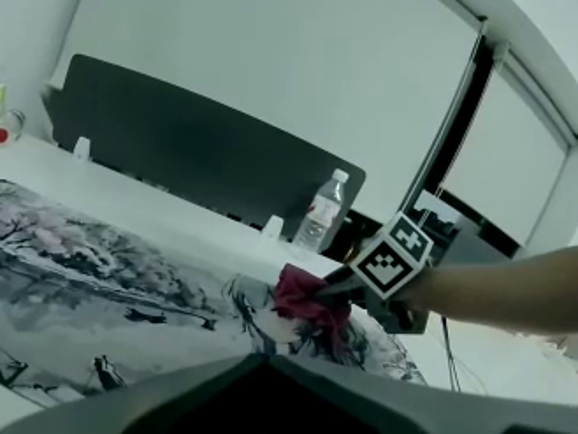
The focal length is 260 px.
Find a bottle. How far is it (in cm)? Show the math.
Position in the image: (327, 204)
Edge pixels: (306, 248), (342, 171)
Apparent span = √((342 - 306)² + (248 - 171)²) = 85 px
Physical span ≈ 19.5 cm
Depth = focal length × physical span / apparent span = 260 × 19.5 / 85 = 59.6 cm
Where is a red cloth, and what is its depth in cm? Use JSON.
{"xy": [296, 289], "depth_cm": 43.1}
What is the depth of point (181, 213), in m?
0.581
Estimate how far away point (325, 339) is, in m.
0.378
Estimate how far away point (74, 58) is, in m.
0.513
